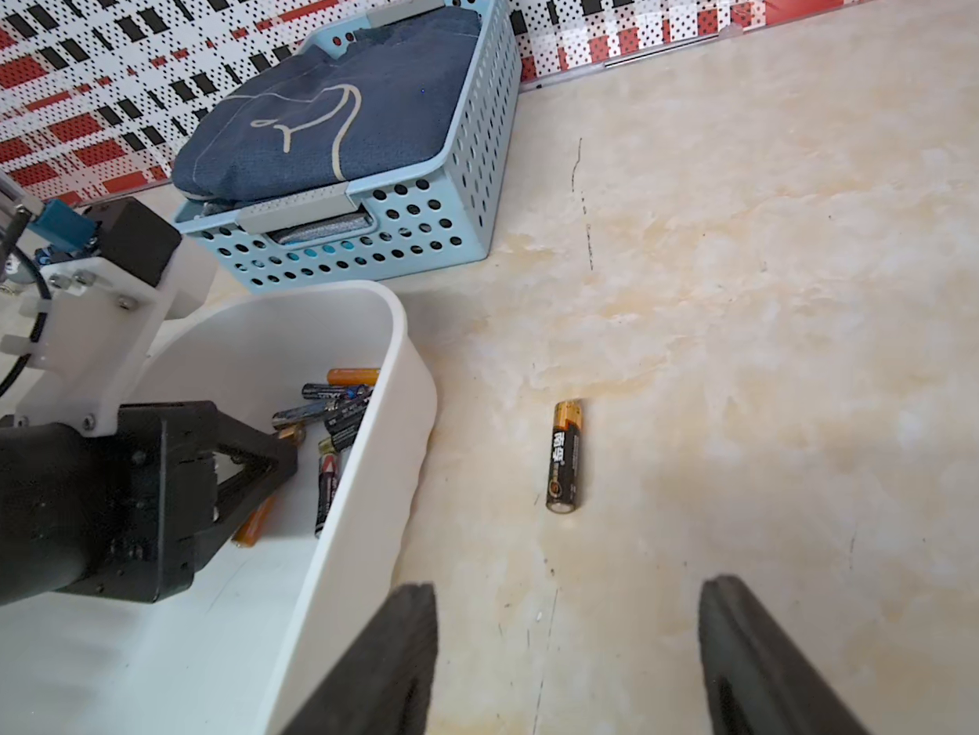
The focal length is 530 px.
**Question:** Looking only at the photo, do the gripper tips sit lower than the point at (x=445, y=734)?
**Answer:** No.

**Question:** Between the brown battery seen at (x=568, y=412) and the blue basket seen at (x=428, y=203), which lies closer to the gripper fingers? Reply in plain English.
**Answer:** The brown battery is nearest.

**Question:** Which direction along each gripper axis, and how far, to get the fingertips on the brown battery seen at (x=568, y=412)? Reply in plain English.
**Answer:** Move the gripper 2 mm right, 69 mm down and 157 mm forward.

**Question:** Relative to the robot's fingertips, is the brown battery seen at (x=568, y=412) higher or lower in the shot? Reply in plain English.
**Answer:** In the shot, the brown battery seen at (x=568, y=412) appears higher than the robot's fingertips.

